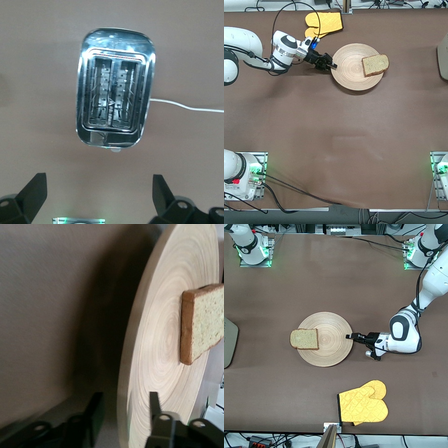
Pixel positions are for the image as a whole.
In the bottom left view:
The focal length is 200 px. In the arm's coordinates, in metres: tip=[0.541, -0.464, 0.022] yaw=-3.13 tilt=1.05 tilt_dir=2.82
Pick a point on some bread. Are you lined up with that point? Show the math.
Bread: pixel (206, 321)
Where the gripper would land, going straight down: (111, 396)
Offset right in the image ≈ 0.178 m
Offset up in the image ≈ 0.019 m
Image right, in the arm's axes = (cos(yaw), sin(yaw)) = (cos(-3.13), sin(-3.13)) = (-1.000, -0.012)
Image up, in the arm's axes = (-sin(yaw), cos(yaw)) = (0.012, -1.000)
Move = offset right · image right + offset up · image up = 0.178 · (-1.000, -0.012) + 0.019 · (0.012, -1.000) = (-0.178, -0.021) m
New position = tip + move = (0.541, -0.464) + (-0.178, -0.021) = (0.363, -0.485) m
Distance to move = √((-0.178)² + (-0.021)²) = 0.179 m
Lined up (within 0.02 m)? 0.179 ≥ 0.02, so no
